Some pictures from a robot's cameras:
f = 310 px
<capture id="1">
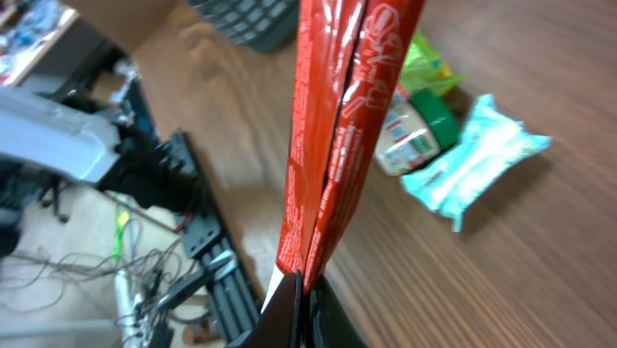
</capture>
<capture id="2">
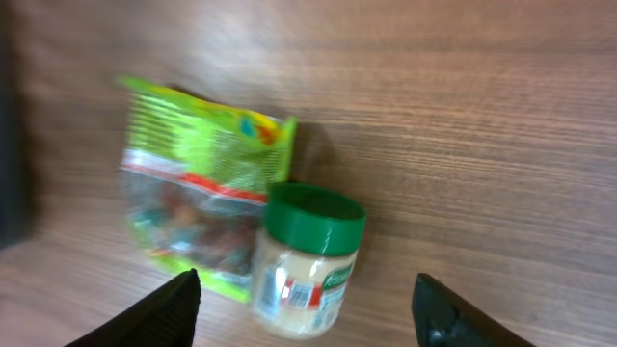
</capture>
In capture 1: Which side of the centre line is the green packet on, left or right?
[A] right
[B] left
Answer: [A] right
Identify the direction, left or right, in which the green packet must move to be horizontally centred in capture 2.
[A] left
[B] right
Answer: [B] right
